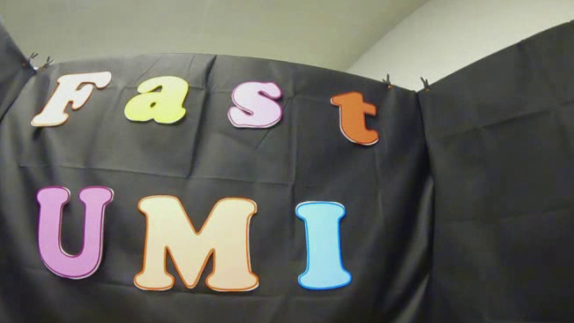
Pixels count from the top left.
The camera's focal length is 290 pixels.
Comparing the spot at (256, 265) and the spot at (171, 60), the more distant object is the spot at (171, 60).
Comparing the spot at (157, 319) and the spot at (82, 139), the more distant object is the spot at (82, 139).
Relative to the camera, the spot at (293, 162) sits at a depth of 0.90 m.
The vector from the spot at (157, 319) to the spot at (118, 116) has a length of 0.73 m.
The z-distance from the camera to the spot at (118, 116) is 0.81 m.
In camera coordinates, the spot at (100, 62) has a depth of 0.87 m.
